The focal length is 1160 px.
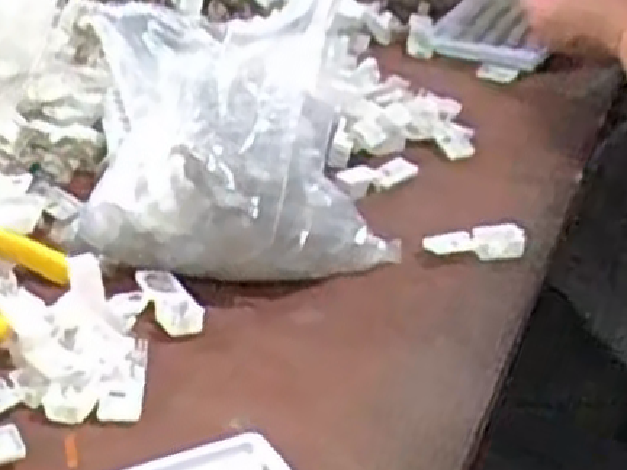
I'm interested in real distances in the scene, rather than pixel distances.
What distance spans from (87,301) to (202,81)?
145mm

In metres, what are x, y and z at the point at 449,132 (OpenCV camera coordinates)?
(0.090, -0.068, 0.797)

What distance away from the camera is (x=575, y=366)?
833 millimetres

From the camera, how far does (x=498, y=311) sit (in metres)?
0.640

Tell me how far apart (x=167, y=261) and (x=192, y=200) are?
4.1 cm

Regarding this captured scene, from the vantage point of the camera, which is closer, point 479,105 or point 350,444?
point 350,444

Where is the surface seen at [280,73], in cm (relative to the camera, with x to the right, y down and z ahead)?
(-1.8, -8.7, 63.5)

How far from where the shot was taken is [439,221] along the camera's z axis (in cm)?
75.7

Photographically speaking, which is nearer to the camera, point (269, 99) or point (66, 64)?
point (269, 99)

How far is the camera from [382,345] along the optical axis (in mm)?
571

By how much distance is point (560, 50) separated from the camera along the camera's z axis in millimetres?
884

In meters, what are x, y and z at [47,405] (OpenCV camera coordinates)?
(-0.122, 0.078, 0.519)

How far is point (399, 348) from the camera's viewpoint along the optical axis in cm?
57.5

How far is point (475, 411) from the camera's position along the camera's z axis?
55.6 cm

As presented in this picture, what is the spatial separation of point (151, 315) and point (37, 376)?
3.30 inches

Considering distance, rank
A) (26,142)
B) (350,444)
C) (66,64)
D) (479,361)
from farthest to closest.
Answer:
1. (66,64)
2. (26,142)
3. (479,361)
4. (350,444)

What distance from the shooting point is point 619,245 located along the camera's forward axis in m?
0.758

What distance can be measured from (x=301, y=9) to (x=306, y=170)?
0.085 m

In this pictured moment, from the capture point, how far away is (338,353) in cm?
56.2

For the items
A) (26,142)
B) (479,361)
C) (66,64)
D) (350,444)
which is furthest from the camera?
(66,64)

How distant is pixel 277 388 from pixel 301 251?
0.102 metres

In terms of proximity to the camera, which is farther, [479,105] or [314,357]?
[479,105]

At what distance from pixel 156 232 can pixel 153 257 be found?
0.067ft
